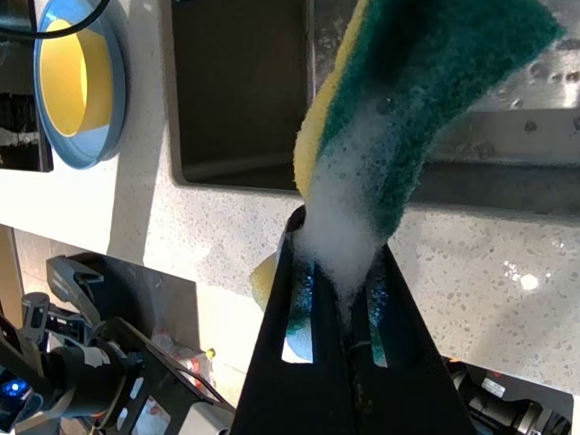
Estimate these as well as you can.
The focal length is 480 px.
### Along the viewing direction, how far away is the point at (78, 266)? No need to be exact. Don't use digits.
two hundred twenty-two centimetres

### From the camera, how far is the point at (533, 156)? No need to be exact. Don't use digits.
forty-five centimetres

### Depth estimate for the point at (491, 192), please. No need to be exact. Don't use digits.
thirty-six centimetres

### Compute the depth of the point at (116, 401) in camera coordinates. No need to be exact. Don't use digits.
sixty-two centimetres

